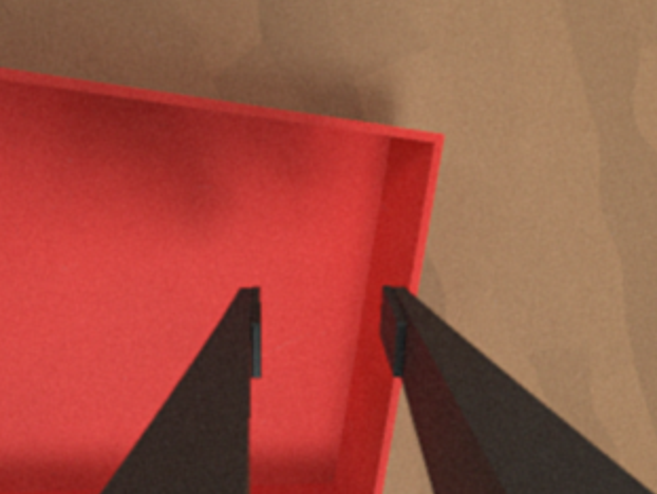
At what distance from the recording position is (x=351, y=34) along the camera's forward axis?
19.3 cm

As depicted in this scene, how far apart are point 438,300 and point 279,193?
0.066 metres

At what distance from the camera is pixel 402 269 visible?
0.190m

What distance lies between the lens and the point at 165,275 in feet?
0.609

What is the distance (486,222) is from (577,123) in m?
0.045

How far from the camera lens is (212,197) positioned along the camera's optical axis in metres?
0.186

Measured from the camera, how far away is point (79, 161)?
0.560 ft

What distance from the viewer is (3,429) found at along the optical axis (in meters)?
0.179

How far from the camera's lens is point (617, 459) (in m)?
0.267

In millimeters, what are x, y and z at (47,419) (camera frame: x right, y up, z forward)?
(-76, -46, 183)

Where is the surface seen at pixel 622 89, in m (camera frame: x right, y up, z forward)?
(0.097, 0.052, 0.232)

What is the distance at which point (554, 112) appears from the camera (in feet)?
0.735
